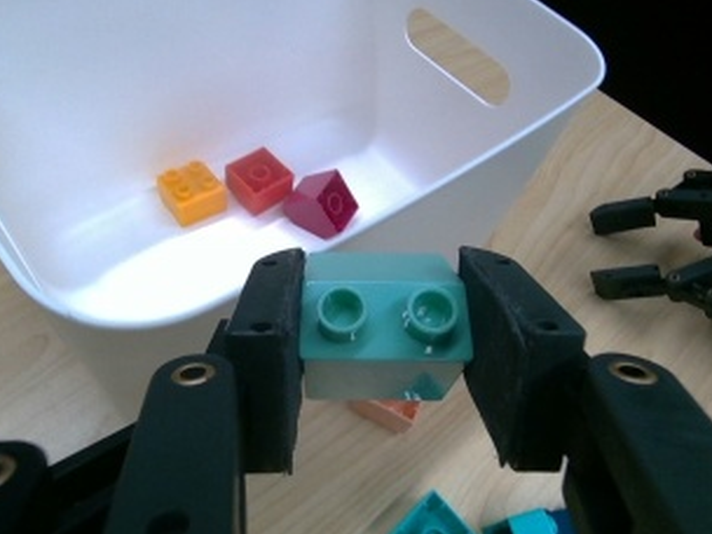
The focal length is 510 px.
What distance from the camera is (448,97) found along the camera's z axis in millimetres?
317

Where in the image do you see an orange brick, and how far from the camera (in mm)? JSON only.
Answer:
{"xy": [193, 190], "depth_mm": 304}

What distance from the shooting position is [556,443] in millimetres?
73

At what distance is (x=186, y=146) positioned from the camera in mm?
321

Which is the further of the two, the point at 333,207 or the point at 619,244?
the point at 619,244

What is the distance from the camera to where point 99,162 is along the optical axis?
283 mm

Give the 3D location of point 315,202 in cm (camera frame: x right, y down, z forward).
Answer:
(-2.5, -3.9, 30.6)

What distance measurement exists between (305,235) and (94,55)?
0.502 feet

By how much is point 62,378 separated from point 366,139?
0.254m

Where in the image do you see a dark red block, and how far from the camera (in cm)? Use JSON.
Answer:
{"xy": [324, 200], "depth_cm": 31.1}

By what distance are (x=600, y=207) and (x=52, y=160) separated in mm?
353

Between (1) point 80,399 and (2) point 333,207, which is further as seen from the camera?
(2) point 333,207

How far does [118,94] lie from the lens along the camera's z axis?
10.43 inches

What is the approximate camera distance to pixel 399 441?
0.883 feet

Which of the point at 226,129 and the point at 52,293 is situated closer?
the point at 52,293

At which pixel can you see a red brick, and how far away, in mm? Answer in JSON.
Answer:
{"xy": [258, 181], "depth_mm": 319}

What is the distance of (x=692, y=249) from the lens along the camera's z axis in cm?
39.4

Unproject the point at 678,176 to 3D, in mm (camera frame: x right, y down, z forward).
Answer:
(273, -77, 442)

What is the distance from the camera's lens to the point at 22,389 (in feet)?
0.804

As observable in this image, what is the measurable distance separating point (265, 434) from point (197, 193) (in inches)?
10.12
